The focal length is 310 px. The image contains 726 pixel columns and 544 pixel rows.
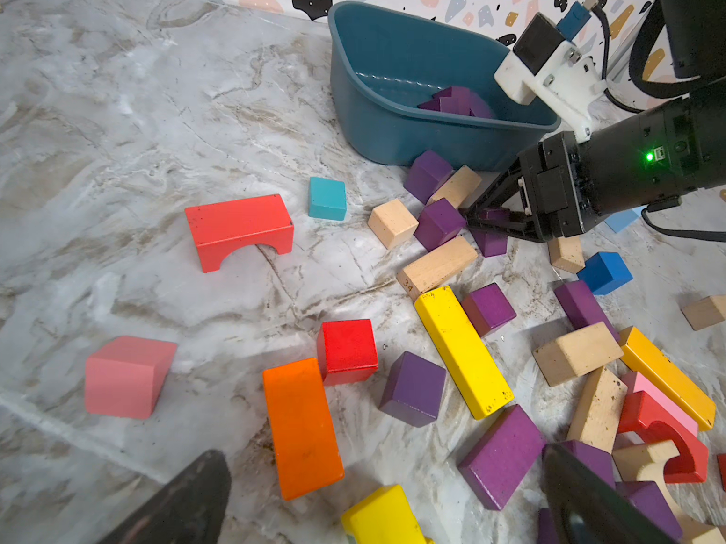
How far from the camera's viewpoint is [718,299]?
29.3 centimetres

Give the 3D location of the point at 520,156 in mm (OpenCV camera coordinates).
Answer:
(114, -77, 219)

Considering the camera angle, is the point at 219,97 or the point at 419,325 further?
the point at 219,97

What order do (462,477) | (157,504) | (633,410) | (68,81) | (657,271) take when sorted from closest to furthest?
(157,504), (462,477), (633,410), (68,81), (657,271)

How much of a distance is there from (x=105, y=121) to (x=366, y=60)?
0.790ft

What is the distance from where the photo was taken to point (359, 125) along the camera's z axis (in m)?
0.277

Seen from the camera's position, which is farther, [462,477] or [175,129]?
[175,129]

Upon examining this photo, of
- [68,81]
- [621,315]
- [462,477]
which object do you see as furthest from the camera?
[621,315]

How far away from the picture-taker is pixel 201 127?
27.4cm

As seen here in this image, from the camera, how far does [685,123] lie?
165 mm

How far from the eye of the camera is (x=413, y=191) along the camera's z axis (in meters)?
0.294

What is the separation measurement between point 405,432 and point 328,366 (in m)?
0.066

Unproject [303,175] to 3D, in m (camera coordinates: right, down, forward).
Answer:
(-0.050, -0.076, 0.276)

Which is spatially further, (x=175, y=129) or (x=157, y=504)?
(x=175, y=129)

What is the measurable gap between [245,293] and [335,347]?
0.071 m

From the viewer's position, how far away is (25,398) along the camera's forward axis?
158 mm

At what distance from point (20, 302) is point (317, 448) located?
0.172 m

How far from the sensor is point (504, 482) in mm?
177

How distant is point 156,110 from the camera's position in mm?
271

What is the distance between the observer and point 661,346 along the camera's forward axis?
0.284 m

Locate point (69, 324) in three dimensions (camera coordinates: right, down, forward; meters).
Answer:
(-0.154, 0.026, 0.179)

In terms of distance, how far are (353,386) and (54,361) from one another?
15.3 centimetres

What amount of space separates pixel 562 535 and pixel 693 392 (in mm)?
284
